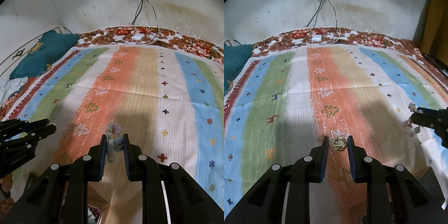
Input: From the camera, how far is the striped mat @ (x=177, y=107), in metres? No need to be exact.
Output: 0.24
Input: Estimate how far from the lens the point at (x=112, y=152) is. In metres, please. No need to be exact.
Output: 0.11
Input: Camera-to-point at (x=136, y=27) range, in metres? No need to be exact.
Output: 0.67
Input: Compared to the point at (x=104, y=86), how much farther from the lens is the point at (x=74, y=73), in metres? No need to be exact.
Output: 0.09
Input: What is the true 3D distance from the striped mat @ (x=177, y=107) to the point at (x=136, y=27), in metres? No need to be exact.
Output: 0.83
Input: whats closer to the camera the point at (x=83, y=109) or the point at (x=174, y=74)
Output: point at (x=83, y=109)
